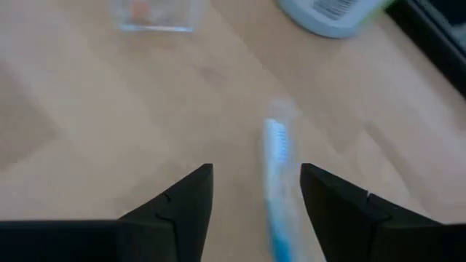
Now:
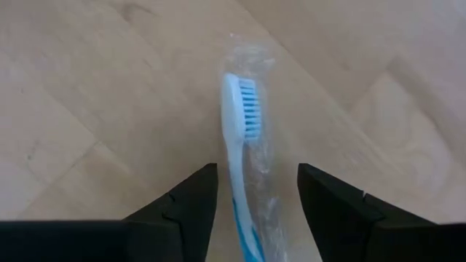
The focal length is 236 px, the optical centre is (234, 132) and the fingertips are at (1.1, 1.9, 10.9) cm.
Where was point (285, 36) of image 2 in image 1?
[303, 101]
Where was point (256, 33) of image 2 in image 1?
[285, 97]
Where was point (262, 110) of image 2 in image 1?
[289, 144]
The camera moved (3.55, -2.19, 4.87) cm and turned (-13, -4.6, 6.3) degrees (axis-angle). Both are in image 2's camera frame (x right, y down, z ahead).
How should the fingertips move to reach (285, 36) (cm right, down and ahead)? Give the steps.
In image 1: (303, 101)
Lens distortion: small
Without the rotation = (303, 101) rotated by (13, 4.6, -6.3) degrees = (322, 33)
Parallax in x = 322 − 285 = 37 px
Pixels from centre = 322 − 234 = 88 px
Depth = (focal length × move right − pixels from centre × move ahead) / parallax = (236 × 3.55 − 88 × 4.87) / 37 = (837.8 − 428.56) / 37 = 409.24 / 37 = 11.1 cm
Right of the camera = (x − centre x) × depth / focal length = (285 − 234) × 11.1 / 236 = 2.4 cm
Down from the camera = (y − centre y) × depth / focal length = (36 − 132) × 11.1 / 236 = -4.5 cm
Offset = (right, down, depth) − fingertips = (2.4, -4.5, 11.1) − (1.1, 1.9, 10.9) = (1.3, -6.4, 0.2) cm
Between the fingers? no
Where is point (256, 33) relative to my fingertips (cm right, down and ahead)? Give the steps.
In image 1: (285, 97)
Lens distortion: small
Without the rotation = (285, 97) rotated by (13, 4.6, -6.3) degrees = (302, 31)
Parallax in x = 302 − 256 = 46 px
Pixels from centre = 302 − 234 = 68 px
Depth = (focal length × move right − pixels from centre × move ahead) / parallax = (236 × 3.55 − 68 × 4.87) / 46 = (837.8 − 331.16) / 46 = 506.64 / 46 = 11.0 cm
Right of the camera = (x − centre x) × depth / focal length = (256 − 234) × 11.0 / 236 = 1.0 cm
Down from the camera = (y − centre y) × depth / focal length = (33 − 132) × 11.0 / 236 = -4.6 cm
Offset = (right, down, depth) − fingertips = (1.0, -4.6, 11.0) − (1.1, 1.9, 10.9) = (-0.1, -6.5, 0.1) cm
Between the fingers? no
